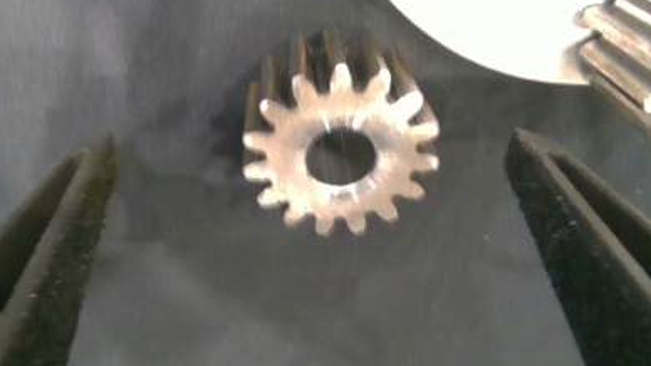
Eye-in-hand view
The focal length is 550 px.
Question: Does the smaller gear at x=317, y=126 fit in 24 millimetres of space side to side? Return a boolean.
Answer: False

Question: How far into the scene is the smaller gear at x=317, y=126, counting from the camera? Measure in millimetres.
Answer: 108 millimetres.

